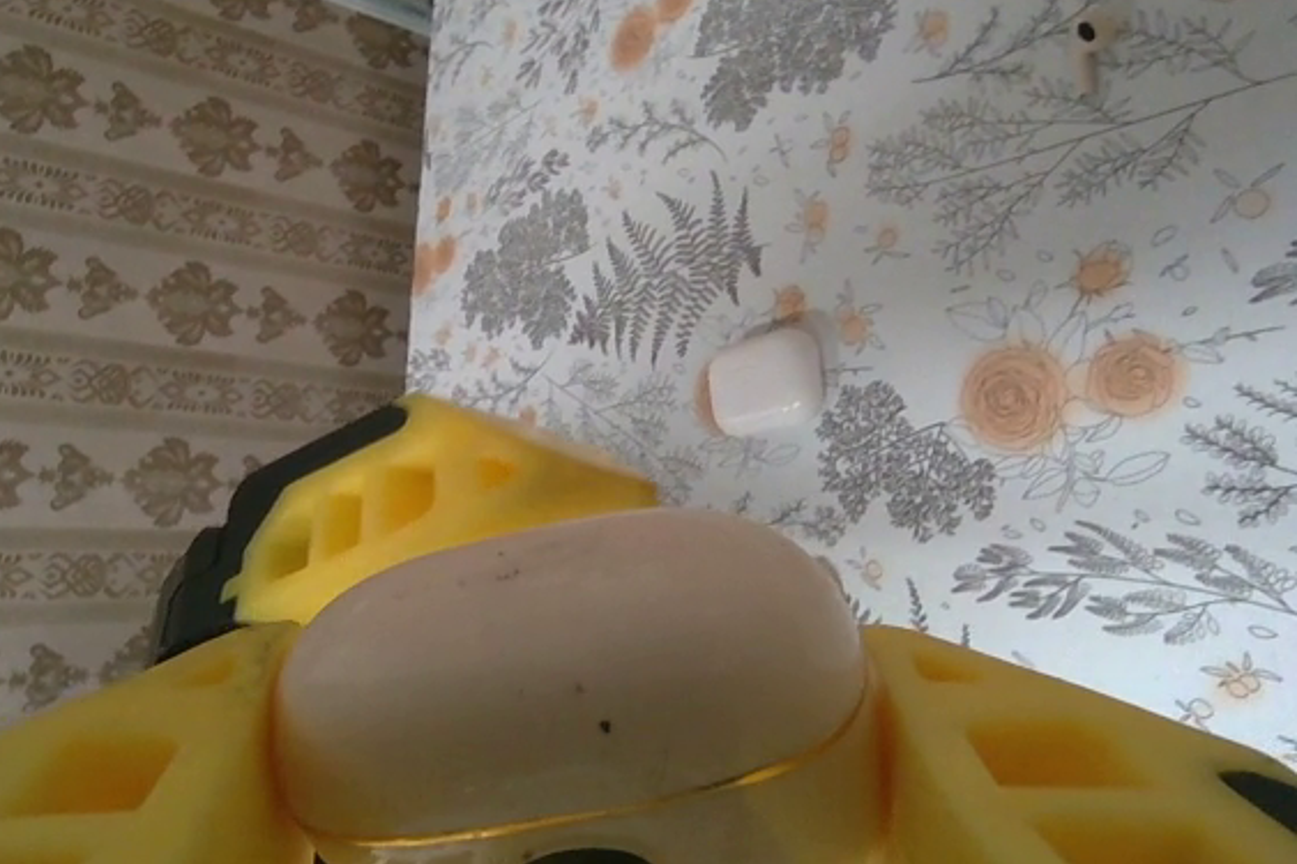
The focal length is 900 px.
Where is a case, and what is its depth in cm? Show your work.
Pixel: (768, 381)
Opposite edges: (760, 336), (771, 432)
Span in the image = √((771 - 760)² + (432 - 336)²) = 97 px
True span ≈ 4.4 cm
Depth = focal length × true span / span in the image = 900 × 4.4 / 97 = 40.8 cm
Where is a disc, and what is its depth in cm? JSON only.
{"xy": [560, 657], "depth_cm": 6.7}
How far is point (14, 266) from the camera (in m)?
0.65
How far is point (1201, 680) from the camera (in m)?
0.28
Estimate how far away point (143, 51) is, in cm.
72.0
